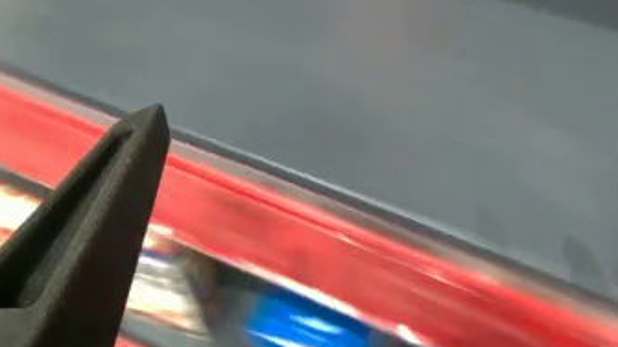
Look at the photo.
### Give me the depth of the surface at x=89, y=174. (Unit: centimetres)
10.2

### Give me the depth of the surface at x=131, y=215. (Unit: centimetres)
10.5

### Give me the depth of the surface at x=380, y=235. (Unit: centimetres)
24.8

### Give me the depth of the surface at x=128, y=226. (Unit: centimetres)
10.4

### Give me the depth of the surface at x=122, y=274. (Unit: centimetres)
10.2

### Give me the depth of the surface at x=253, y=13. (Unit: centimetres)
32.7

